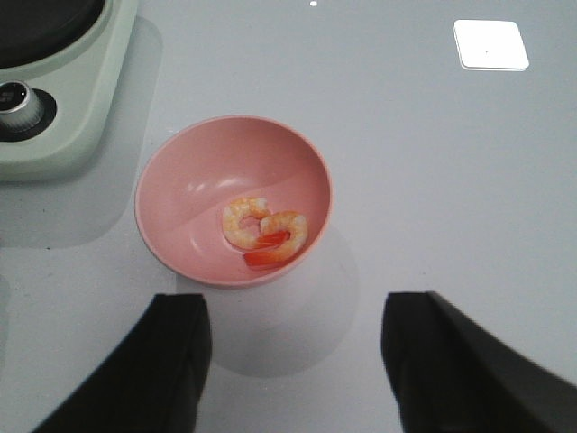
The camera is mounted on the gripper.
the spot at 542,172 vs the spot at 297,32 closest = spot at 542,172
depth at the spot at 86,39 (mm) = 374
more distant of the spot at 195,325 / the spot at 327,142 = spot at 327,142
the spot at 537,236 depth value (mm) = 357
sensor-to-spot at 395,142 distance (mm) = 402
